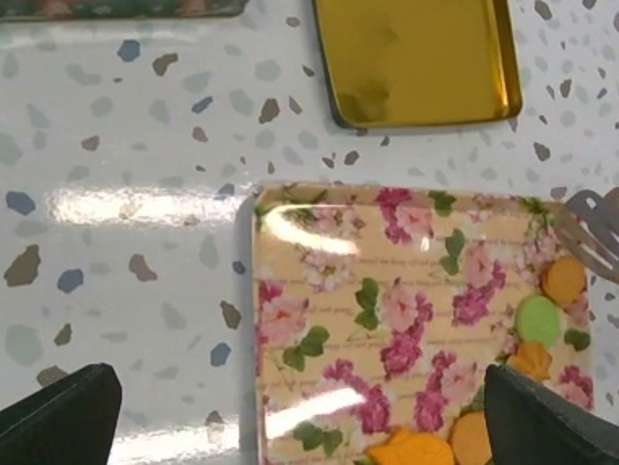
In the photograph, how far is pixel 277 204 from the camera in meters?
0.426

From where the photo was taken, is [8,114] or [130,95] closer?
[8,114]

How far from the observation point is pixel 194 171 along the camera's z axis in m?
0.408

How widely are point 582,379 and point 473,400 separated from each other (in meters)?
0.112

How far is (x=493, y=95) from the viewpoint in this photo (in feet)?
1.712

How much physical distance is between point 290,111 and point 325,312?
14.0cm

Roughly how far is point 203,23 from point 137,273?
16.9cm

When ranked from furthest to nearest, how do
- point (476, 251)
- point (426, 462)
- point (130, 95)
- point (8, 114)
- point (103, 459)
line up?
point (476, 251) → point (426, 462) → point (130, 95) → point (8, 114) → point (103, 459)

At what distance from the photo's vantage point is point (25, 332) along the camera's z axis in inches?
13.98

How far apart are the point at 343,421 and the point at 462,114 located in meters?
0.256

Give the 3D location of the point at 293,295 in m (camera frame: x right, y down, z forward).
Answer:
(-0.011, 0.042, 0.422)

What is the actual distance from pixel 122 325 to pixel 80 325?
24 millimetres

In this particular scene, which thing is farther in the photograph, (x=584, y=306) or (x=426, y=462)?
(x=584, y=306)

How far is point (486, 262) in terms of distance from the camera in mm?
494

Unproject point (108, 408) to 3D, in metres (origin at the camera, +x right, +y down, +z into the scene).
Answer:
(-0.045, 0.039, 0.139)

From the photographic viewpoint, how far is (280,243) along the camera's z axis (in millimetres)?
424

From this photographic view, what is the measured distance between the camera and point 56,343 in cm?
36.1

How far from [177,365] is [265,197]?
0.119 metres

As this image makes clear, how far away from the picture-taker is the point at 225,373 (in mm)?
400

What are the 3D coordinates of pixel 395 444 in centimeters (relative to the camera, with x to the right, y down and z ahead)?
(6.0, 14.7, 42.9)

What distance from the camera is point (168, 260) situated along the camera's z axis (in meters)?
0.394

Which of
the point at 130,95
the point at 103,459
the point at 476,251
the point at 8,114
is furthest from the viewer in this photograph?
the point at 476,251

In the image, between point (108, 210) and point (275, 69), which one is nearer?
point (108, 210)
